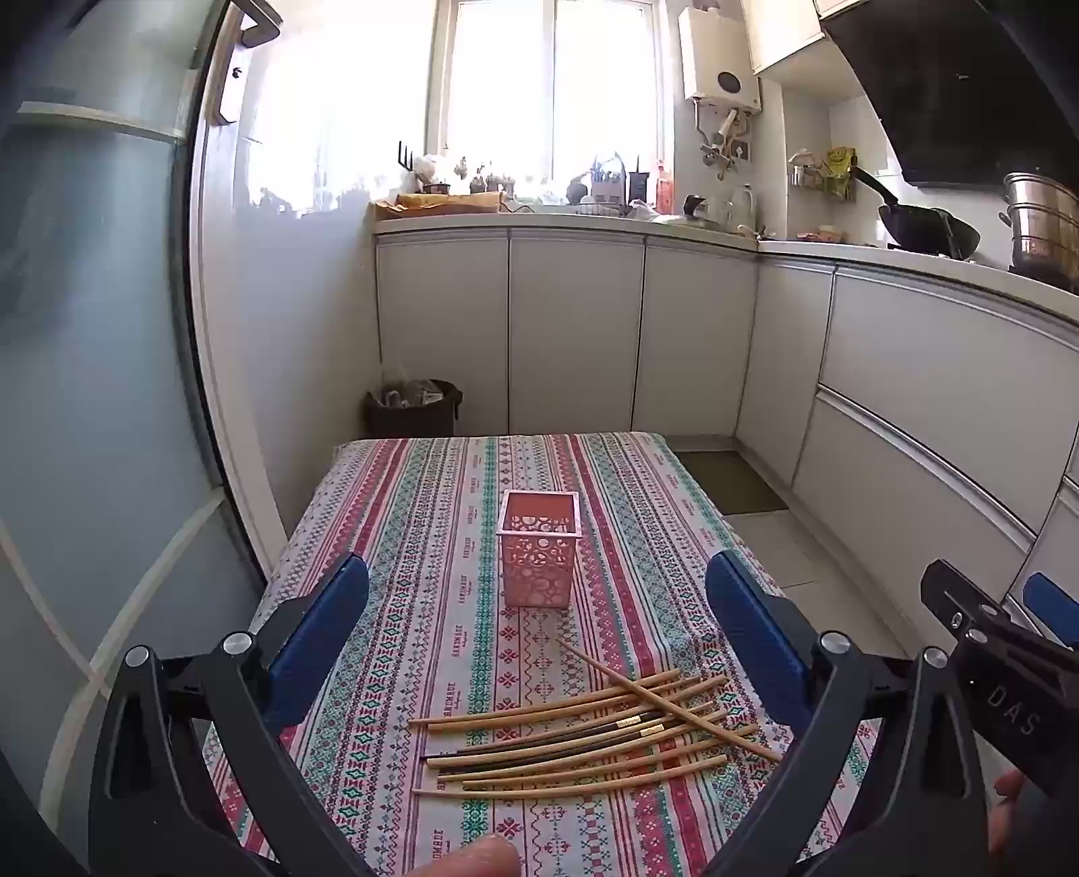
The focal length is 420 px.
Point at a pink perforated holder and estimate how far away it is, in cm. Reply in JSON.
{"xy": [533, 573], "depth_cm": 38.7}
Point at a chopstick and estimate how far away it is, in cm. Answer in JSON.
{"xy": [612, 674], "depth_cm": 31.8}
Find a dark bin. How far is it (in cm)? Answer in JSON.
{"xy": [429, 421], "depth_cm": 103.0}
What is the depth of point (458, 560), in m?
0.468
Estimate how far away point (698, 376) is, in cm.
128.0
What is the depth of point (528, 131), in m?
1.468
